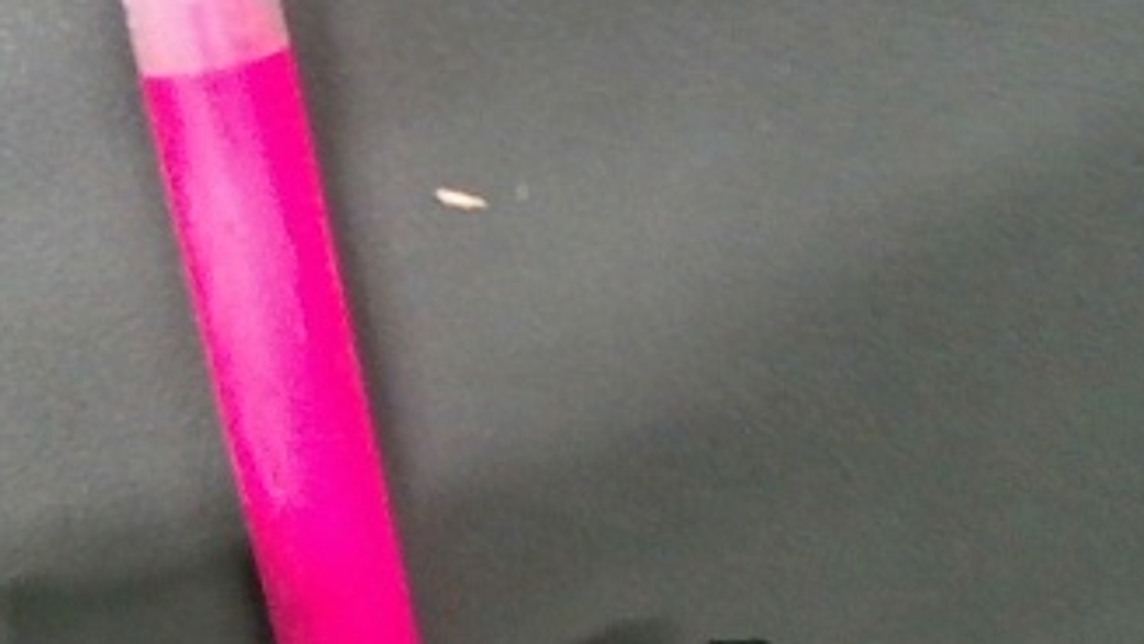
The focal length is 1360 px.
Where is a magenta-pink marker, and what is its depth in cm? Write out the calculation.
Position in the image: (278, 428)
Endpoints: (191, 301), (341, 267)
Size in pixels = √((341 − 191)² + (301 − 267)²) = 154 px
Actual size ≈ 1.6 cm
Depth = focal length × actual size ÷ size in pixels = 1360 × 1.6 ÷ 154 = 14.1 cm
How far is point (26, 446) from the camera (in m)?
0.157
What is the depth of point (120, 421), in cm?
15.7
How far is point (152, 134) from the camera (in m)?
0.149
